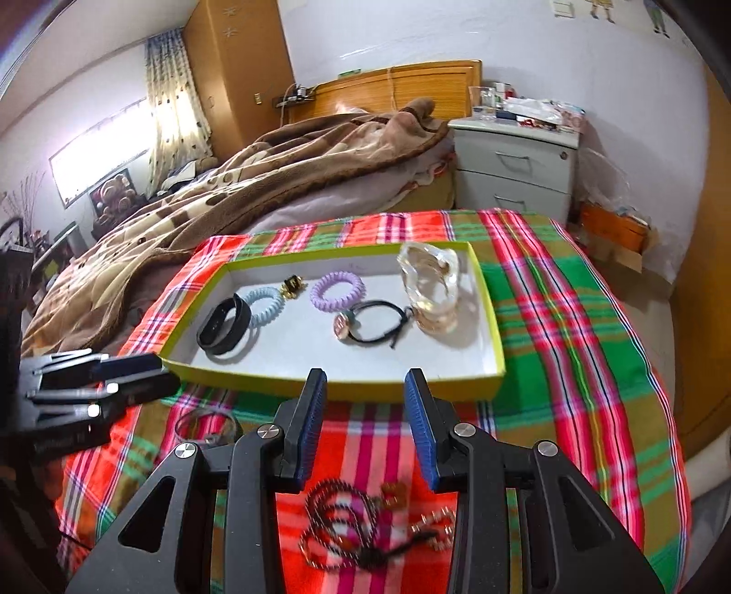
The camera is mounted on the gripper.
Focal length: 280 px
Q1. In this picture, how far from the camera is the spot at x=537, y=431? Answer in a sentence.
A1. As far as I can tell, the spot at x=537, y=431 is 0.140 m from the camera.

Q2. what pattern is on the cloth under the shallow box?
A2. It has a multicoloured plaid pattern, mainly red and green.

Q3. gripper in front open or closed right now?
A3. Open

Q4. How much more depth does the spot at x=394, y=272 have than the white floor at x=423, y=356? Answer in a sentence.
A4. The range offset of the spot at x=394, y=272 beyond the white floor at x=423, y=356 is 0.078 m.

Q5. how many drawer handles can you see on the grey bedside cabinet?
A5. Two drawer handles are visible.

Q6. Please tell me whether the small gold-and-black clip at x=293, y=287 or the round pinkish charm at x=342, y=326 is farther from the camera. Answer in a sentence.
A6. Comparing the small gold-and-black clip at x=293, y=287 with the round pinkish charm at x=342, y=326, the object at greater depth is the small gold-and-black clip.

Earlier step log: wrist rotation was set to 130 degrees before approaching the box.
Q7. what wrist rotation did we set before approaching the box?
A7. 130 degrees

